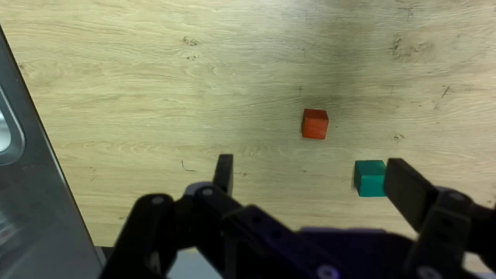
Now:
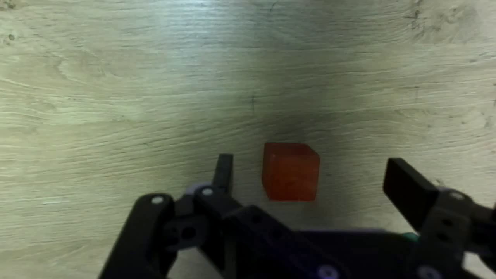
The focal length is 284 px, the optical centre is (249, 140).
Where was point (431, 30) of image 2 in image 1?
[404, 55]
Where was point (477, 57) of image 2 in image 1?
[433, 71]
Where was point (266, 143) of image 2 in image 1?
[305, 109]
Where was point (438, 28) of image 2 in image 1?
[409, 54]
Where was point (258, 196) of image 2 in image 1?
[298, 134]
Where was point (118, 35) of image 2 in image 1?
[239, 56]
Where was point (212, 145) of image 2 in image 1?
[278, 108]
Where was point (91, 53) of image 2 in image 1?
[226, 64]
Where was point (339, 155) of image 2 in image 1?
[343, 117]
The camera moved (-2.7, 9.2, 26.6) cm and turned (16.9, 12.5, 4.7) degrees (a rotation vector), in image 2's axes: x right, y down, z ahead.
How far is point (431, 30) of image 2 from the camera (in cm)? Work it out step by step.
In image 1: (404, 55)
Lens distortion: small
With the camera's turn undone = (404, 55) rotated by (-16.9, -12.5, -4.7) degrees = (323, 136)
Shift in x = 323 - 431 = -108 px
Pixels from centre = 323 - 249 = 74 px
Depth = (focal length × move right - pixels from centre × move ahead) / shift = (284 × (-2.7) - 74 × 26.6) / (-108) = (-766.8 - 1968.4) / (-108) = -2735.2 / (-108) = 25.3 cm
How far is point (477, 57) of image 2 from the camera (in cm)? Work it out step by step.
In image 1: (433, 71)
Lens distortion: small
With the camera's turn undone = (433, 71) rotated by (-16.9, -12.5, -4.7) degrees = (349, 148)
Shift in x = 349 - 477 = -128 px
Pixels from centre = 349 - 249 = 100 px
Depth = (focal length × move right - pixels from centre × move ahead) / shift = (284 × (-2.7) - 100 × 26.6) / (-128) = (-766.8 - 2660) / (-128) = -3426.8 / (-128) = 26.8 cm
